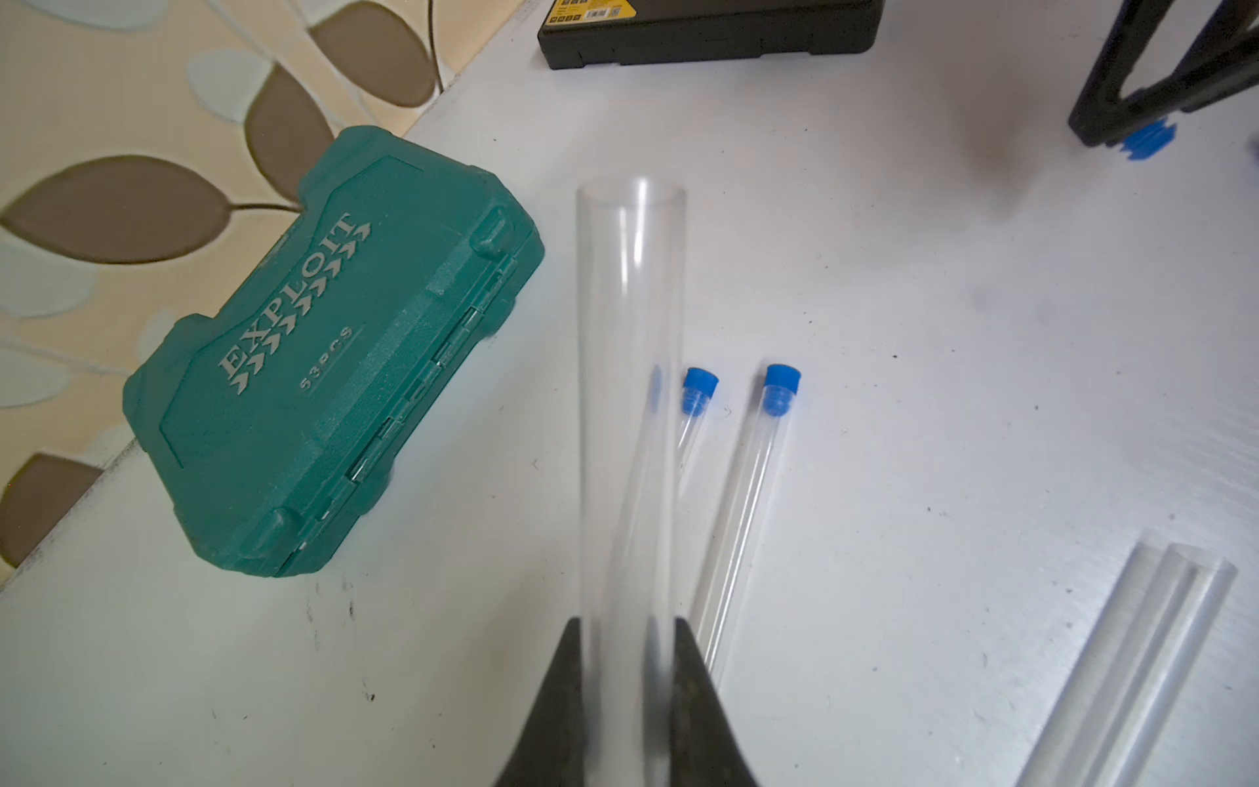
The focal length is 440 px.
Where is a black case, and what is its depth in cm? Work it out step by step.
Position in the image: (675, 31)
Endpoints: (538, 34), (875, 34)
Apparent size = 875 − 538 = 337 px
Real size ≈ 23.7 cm
Depth = focal length × real size ÷ apparent size = 440 × 23.7 ÷ 337 = 30.9 cm
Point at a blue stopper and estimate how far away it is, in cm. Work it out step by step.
Position in the image: (701, 381)
Endpoints: (687, 415), (705, 369)
Apparent size = √((705 − 687)² + (415 − 369)²) = 49 px
Real size ≈ 2.3 cm
Depth = focal length × real size ÷ apparent size = 440 × 2.3 ÷ 49 = 20.7 cm
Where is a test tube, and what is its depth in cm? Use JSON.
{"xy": [728, 559], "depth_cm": 19.4}
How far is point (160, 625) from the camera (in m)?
0.272
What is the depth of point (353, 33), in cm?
35.8
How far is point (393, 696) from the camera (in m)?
0.215
